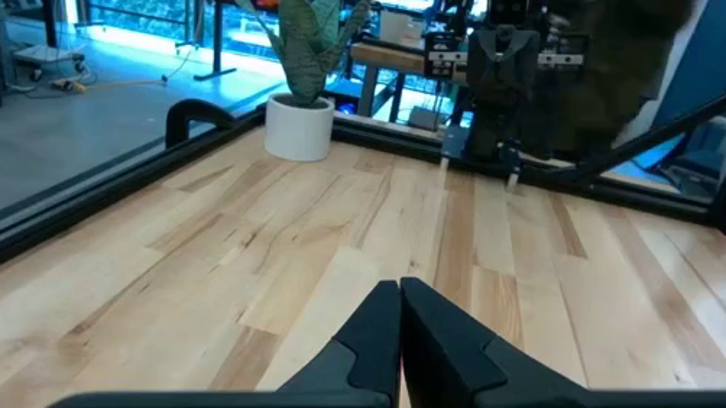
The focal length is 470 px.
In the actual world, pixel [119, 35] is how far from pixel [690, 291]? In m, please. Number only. 4.91
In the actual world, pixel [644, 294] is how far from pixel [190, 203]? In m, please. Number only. 0.48
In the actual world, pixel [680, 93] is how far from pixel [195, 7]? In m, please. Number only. 4.11
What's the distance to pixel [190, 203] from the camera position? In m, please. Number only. 0.49
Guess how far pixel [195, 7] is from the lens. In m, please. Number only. 4.17
